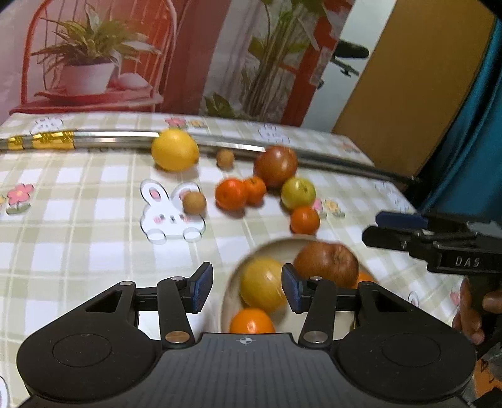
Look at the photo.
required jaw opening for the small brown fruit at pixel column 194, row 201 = 2.6 cm
